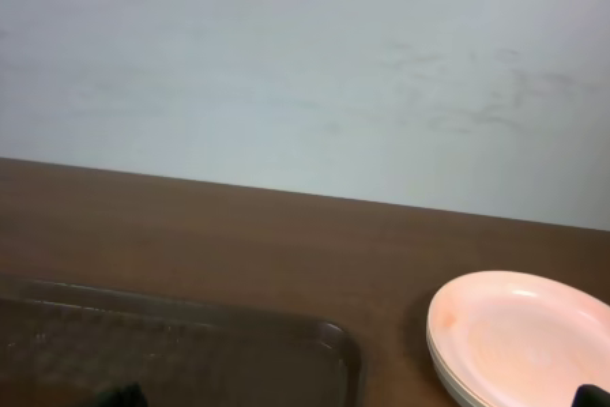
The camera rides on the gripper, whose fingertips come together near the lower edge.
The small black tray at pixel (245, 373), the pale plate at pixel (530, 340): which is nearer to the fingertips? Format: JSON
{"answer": "small black tray"}
